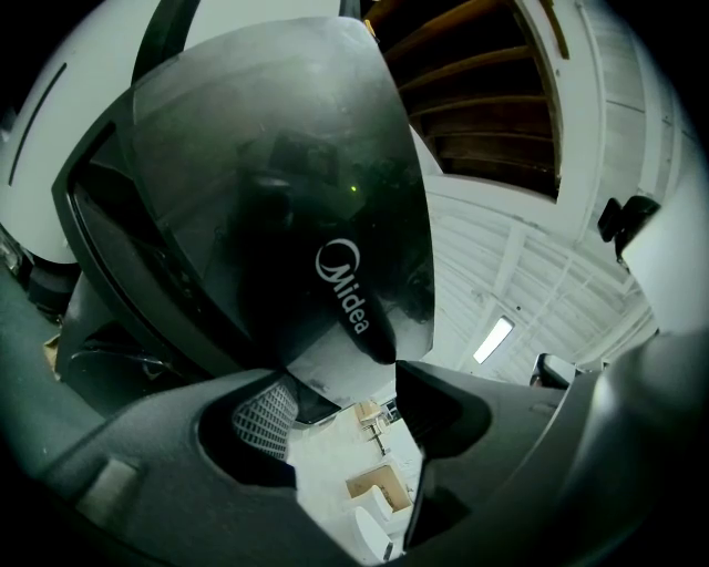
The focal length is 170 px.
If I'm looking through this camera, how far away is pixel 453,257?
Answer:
8.0 ft.
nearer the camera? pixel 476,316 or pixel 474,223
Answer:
Pixel 474,223.
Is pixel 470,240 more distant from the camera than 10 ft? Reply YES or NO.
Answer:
NO.
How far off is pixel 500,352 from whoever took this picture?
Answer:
6.8 ft.
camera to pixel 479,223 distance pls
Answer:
5.6 ft.
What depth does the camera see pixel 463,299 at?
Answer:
8.6 ft.
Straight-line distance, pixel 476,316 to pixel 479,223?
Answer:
5.2 ft.
